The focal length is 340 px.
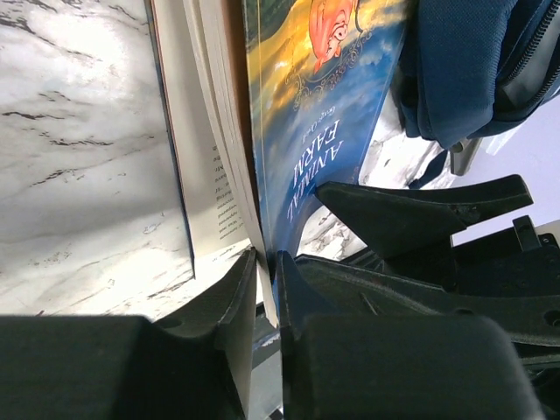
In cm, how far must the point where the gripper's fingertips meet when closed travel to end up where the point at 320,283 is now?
3.5

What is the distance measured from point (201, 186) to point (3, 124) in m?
0.08

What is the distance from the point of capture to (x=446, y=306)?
0.15 meters

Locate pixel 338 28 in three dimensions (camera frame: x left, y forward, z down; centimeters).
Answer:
(-2.2, 13.7, -7.5)

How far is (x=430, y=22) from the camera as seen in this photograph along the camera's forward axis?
0.542ft

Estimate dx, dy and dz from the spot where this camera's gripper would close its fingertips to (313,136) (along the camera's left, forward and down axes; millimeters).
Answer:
(-22, 18, -56)

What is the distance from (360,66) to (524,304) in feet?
0.43

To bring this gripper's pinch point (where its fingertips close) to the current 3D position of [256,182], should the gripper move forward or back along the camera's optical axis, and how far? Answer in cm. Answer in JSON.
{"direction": "back", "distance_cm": 2.1}

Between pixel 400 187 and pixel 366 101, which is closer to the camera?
pixel 366 101

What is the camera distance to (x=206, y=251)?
19.3 cm

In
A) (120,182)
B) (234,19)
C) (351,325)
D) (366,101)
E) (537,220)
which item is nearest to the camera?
(351,325)

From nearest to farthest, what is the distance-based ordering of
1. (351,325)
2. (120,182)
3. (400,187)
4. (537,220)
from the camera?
1. (351,325)
2. (120,182)
3. (400,187)
4. (537,220)

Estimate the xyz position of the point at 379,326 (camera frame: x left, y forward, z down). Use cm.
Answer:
(-0.9, 3.3, 1.1)

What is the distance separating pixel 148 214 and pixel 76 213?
0.03m

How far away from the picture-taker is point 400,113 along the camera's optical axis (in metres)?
0.28

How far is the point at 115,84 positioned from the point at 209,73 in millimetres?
28

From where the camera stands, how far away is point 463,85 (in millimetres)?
178

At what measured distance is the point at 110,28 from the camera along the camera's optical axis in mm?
91

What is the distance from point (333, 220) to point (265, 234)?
0.18 metres

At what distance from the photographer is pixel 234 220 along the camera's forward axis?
195 millimetres

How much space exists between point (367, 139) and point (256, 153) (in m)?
0.13

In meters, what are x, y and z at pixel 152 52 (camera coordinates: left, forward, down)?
(0.040, 0.103, -0.049)

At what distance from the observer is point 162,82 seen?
0.11 meters

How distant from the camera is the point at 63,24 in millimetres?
83

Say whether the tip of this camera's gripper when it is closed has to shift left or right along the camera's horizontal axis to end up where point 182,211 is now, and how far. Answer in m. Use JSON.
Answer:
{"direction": "left", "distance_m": 0.039}

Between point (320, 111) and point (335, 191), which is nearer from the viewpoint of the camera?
point (320, 111)

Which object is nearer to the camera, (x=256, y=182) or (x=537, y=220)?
(x=256, y=182)
